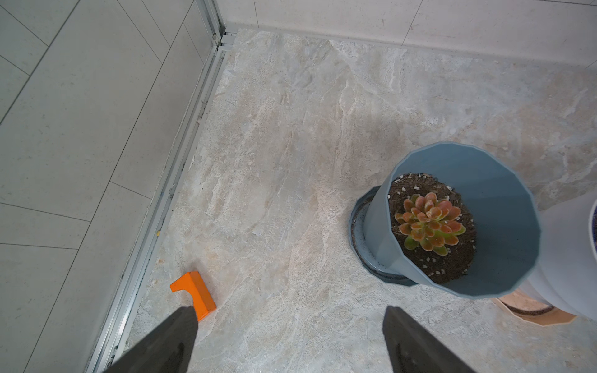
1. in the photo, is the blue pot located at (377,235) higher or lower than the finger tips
higher
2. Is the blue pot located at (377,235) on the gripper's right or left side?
right
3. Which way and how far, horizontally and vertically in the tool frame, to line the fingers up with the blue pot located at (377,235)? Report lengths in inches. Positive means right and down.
(3.7, 1.9)
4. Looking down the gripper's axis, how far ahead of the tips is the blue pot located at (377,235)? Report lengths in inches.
4.7
